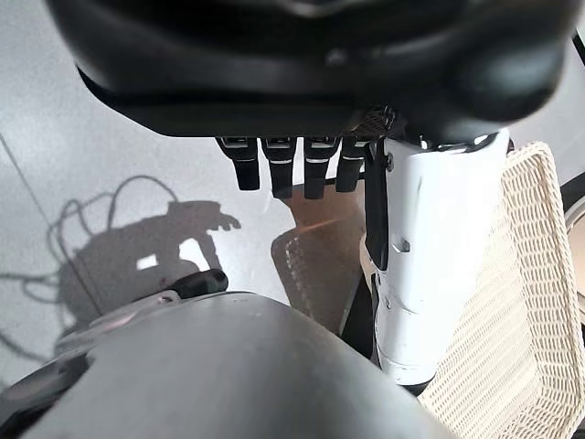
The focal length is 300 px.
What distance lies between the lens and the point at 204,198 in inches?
23.57

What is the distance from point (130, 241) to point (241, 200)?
221 millimetres

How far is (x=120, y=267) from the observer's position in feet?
1.75

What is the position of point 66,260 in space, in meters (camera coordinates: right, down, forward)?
(-0.400, 0.077, 0.504)

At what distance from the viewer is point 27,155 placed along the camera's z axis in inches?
19.29

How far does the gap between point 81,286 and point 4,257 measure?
12.0 cm

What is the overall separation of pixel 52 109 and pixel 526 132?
1176 mm

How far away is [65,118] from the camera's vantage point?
1.687ft

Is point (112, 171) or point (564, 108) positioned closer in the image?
point (112, 171)

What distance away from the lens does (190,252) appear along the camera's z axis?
58.2 centimetres

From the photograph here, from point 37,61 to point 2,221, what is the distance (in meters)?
0.28

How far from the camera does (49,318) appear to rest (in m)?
0.49

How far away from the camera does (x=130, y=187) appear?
0.55 meters

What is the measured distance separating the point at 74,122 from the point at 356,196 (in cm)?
59.8

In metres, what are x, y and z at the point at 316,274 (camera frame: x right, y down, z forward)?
(0.040, 0.138, 0.686)

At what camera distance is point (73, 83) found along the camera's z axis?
523 millimetres

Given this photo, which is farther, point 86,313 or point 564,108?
point 564,108

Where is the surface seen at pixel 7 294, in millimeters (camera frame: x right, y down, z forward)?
(-471, 128, 470)

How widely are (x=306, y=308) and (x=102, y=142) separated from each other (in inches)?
20.75

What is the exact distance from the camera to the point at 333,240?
70.9 centimetres
